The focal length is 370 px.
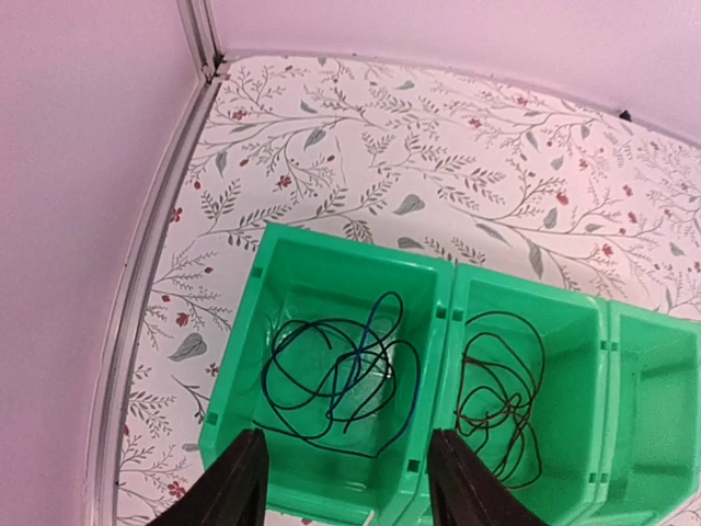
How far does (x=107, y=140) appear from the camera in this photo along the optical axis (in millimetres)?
284

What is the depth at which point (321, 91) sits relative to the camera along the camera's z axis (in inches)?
15.39

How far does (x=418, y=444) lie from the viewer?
18.1cm

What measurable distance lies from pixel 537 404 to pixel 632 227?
24.9cm

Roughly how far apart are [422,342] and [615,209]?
12.28 inches

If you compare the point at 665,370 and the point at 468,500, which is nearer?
the point at 468,500

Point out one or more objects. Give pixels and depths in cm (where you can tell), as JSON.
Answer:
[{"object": "loose dark blue-black cable", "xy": [341, 374]}, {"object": "dark brownish cable", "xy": [504, 396]}, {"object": "rail", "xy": [144, 297], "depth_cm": 29.5}]

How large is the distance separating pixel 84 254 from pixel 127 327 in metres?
0.076

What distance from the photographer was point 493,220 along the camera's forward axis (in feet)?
1.092

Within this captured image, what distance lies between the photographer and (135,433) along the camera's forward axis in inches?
9.50

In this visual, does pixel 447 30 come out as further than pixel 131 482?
Yes

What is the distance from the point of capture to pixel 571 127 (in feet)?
1.302

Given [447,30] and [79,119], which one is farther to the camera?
[447,30]

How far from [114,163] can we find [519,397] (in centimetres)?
41.1

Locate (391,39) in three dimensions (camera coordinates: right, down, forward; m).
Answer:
(0.056, -0.276, 0.417)

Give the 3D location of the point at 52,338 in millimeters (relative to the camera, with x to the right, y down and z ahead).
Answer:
(-236, 64, 230)

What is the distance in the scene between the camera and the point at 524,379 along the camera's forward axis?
266mm

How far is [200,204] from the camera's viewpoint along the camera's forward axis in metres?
0.325
